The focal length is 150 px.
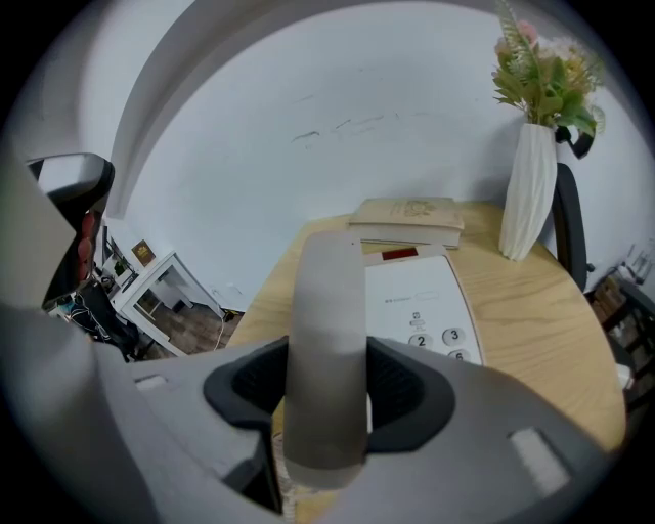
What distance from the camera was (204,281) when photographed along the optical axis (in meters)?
1.056

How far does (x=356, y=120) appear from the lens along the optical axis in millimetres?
309

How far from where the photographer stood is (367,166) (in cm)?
37.9

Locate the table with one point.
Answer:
(542, 338)

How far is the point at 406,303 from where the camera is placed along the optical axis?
13.1cm

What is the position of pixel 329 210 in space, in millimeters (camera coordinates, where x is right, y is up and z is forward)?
(1, 166, 489)

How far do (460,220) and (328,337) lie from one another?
292mm

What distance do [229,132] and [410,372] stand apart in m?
0.678

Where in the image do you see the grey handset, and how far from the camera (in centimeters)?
(325, 348), 8.9 centimeters

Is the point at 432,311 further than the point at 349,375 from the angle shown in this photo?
Yes

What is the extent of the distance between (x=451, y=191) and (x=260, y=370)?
1.808ft

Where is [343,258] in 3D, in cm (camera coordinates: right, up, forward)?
(1.1, 0.2, 11.5)

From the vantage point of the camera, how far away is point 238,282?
0.905 meters

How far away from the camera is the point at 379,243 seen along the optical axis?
31.6 centimetres

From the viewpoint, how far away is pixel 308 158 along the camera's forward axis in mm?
397

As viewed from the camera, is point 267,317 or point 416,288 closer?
point 416,288

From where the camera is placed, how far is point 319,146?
1.219 feet

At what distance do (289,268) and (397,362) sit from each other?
309 millimetres

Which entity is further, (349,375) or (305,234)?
(305,234)
